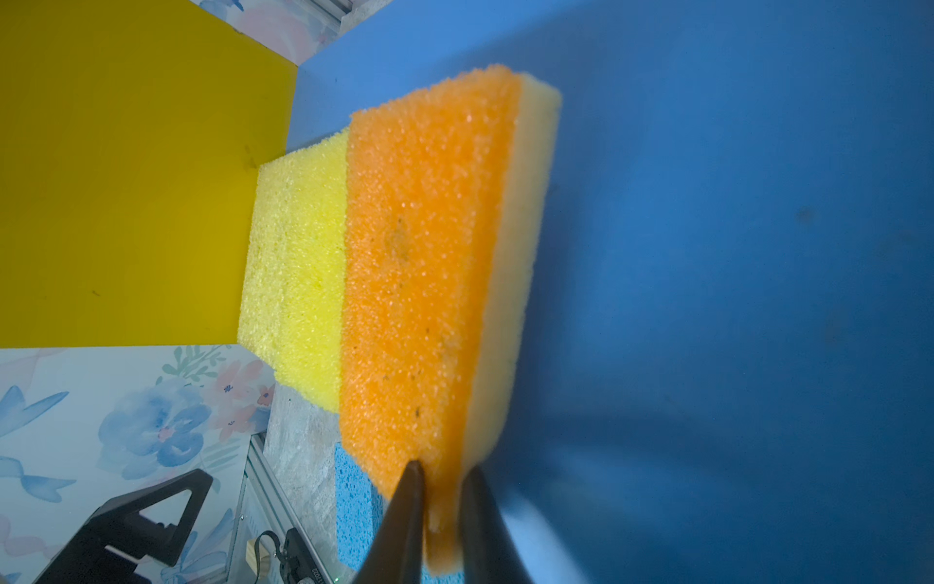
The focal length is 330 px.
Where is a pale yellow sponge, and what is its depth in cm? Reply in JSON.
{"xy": [296, 264], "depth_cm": 17.6}
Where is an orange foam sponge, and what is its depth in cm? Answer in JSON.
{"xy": [449, 153], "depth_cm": 8.1}
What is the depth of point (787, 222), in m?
0.061
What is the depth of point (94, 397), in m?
0.450
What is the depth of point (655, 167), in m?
0.076
